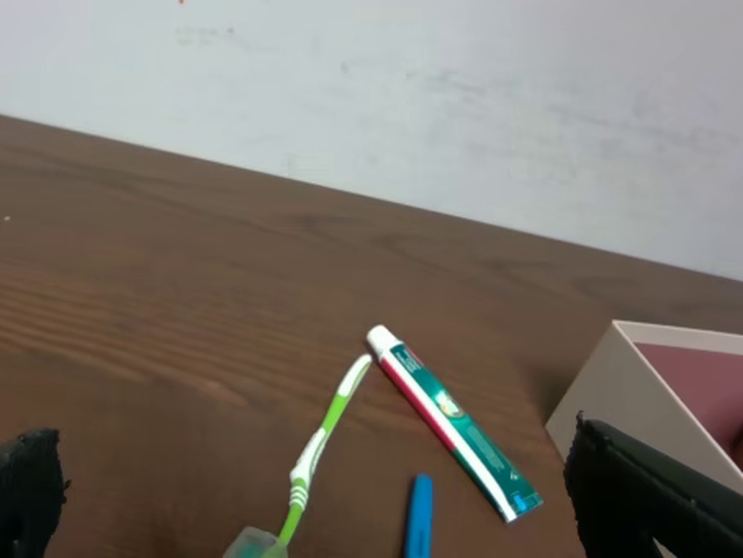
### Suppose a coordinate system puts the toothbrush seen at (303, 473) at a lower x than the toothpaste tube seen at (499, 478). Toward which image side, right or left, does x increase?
right

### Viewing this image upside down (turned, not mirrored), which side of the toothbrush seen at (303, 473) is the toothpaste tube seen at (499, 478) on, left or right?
left

